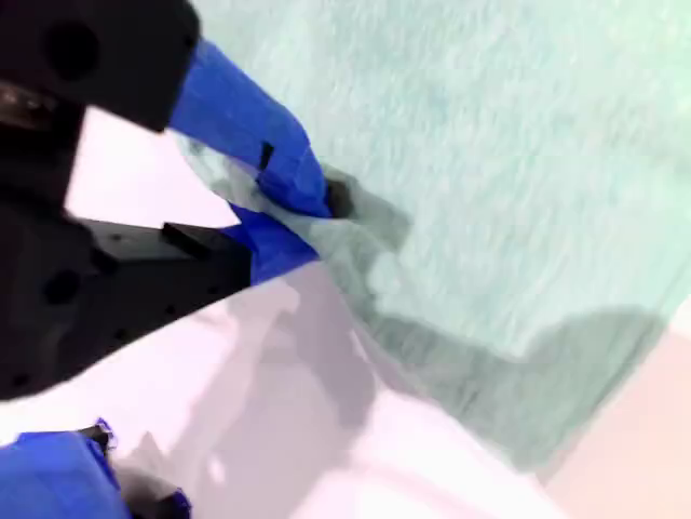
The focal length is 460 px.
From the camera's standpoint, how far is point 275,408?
13.4 cm

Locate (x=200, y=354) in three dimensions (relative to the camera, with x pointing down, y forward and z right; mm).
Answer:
(37, 150, -54)

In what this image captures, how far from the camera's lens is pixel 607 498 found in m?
0.094

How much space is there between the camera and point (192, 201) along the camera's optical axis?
0.153m

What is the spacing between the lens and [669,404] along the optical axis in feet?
0.297

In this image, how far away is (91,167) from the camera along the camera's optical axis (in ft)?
0.576

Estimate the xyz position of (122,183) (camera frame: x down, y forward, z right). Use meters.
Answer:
(-0.026, 0.167, -0.087)

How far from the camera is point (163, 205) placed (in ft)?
0.519

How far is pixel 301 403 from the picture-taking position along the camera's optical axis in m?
0.130

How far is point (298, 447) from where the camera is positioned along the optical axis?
12.9 cm

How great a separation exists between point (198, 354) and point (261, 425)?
3.4 centimetres

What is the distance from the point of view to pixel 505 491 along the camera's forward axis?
0.338ft

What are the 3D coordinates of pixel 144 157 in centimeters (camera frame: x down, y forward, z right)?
(-3.5, 16.4, -7.8)
